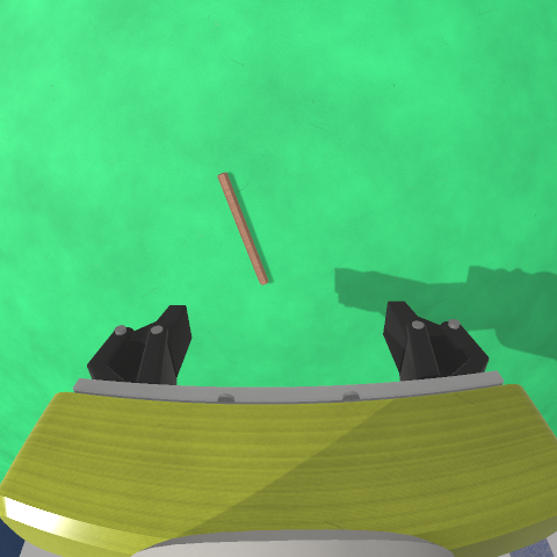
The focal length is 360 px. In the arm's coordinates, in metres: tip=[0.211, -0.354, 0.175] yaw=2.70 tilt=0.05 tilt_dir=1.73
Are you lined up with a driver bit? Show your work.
Driver bit: at (243, 228)
Going straight down, the gripper lands at: (282, 241)
Error right in the image ~ -0.023 m
Error up in the image ~ 0.012 m
Image right, in the arm's axes = (cos(yaw), sin(yaw)) = (cos(2.70), sin(2.70)) = (-0.904, 0.427)
Image up, in the arm's axes = (-sin(yaw), cos(yaw)) = (-0.427, -0.904)
Move = error right * image right + error up * image up = -0.023 * (-0.904, 0.427) + 0.012 * (-0.427, -0.904) = (0.016, -0.021) m
New position = tip + move = (0.211, -0.354) + (0.016, -0.021) = (0.227, -0.375) m
Distance to move = sqrt(0.016**2 + (-0.021)**2) = 0.026 m
Lined up (within 0.02 m)? 0.026 >= 0.02, so no
